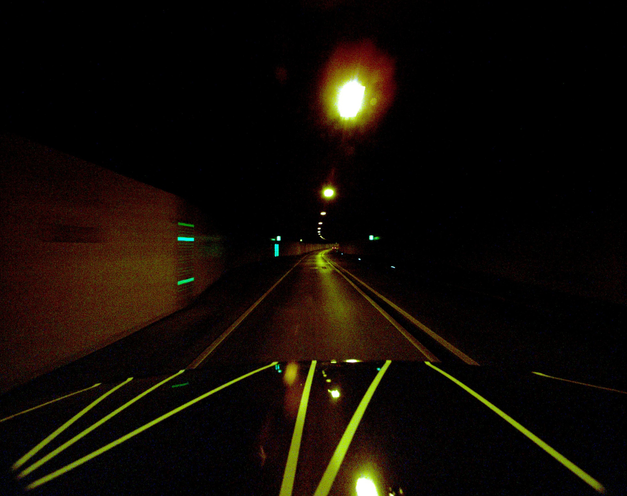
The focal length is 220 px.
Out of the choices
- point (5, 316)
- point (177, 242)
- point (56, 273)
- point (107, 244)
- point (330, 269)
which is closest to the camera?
point (5, 316)

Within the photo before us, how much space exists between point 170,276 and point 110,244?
154cm

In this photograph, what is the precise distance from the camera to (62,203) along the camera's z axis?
8.78ft

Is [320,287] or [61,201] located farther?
[320,287]

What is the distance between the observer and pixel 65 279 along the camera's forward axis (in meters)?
2.72

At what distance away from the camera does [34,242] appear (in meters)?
2.42

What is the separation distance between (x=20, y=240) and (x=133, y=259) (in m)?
1.45

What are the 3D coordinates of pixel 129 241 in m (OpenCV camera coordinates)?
(-3.08, -0.15, 3.67)

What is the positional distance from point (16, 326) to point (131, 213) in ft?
6.58

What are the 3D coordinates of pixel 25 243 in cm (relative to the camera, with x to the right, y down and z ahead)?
(-308, -8, 234)

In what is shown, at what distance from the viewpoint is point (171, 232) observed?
474 centimetres

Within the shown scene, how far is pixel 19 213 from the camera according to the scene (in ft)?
7.50

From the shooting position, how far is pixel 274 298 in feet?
24.5

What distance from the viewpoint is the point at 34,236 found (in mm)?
2414

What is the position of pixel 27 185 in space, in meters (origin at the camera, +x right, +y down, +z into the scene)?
(-3.08, -0.69, 2.36)

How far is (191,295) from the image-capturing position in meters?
5.84

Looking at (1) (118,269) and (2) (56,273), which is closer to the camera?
(2) (56,273)

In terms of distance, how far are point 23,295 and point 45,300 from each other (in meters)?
0.21

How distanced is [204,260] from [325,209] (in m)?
13.2

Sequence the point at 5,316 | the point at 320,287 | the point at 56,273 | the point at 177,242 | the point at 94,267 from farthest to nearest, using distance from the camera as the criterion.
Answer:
the point at 320,287
the point at 177,242
the point at 94,267
the point at 56,273
the point at 5,316

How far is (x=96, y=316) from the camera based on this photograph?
310 cm

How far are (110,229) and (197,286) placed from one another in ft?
11.2

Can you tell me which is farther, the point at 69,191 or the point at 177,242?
the point at 177,242
